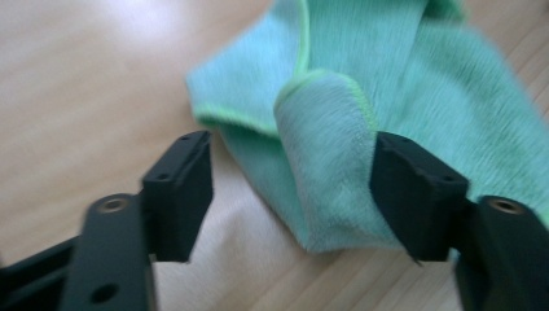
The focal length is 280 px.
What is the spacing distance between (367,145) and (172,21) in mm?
169

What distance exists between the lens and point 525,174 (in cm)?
14.3

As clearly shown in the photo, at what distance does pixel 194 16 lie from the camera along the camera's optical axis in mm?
200

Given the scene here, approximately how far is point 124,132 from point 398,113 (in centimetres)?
16.0

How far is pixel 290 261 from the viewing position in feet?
0.434

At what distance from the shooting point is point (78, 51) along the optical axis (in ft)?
0.601

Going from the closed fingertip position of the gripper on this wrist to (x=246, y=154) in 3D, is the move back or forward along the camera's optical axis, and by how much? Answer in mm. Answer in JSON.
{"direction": "forward", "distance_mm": 34}

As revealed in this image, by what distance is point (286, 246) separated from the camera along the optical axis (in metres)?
0.135

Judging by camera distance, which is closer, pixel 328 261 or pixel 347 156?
pixel 347 156

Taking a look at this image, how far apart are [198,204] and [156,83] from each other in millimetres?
114

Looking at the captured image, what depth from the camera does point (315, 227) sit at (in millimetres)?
108

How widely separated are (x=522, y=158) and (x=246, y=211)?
0.149 meters

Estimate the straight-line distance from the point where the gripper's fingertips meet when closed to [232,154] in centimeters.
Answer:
5.1

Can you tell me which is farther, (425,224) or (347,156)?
(347,156)

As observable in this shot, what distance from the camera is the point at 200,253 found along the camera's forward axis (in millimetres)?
133

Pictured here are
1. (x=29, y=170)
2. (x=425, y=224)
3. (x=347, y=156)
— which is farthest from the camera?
(x=29, y=170)

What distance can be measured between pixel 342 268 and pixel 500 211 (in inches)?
3.09

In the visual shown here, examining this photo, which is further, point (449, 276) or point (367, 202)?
point (449, 276)

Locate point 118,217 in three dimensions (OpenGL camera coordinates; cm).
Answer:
(-3.9, -1.5, -6.9)

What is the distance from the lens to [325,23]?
0.620 ft

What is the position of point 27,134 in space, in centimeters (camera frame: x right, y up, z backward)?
(-13.9, 1.2, -15.7)

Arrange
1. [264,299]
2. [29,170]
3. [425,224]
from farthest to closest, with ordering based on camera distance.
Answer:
[29,170] → [264,299] → [425,224]

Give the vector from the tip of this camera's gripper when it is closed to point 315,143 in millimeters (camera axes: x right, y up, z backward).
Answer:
(5, 6, 11)

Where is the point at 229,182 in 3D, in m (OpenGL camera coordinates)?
(-0.024, -0.014, -0.148)

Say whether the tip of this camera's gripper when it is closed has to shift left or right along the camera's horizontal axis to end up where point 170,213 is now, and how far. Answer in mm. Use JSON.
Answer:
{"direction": "left", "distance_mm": 37}

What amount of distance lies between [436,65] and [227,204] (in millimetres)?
160

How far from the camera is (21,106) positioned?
0.538 ft
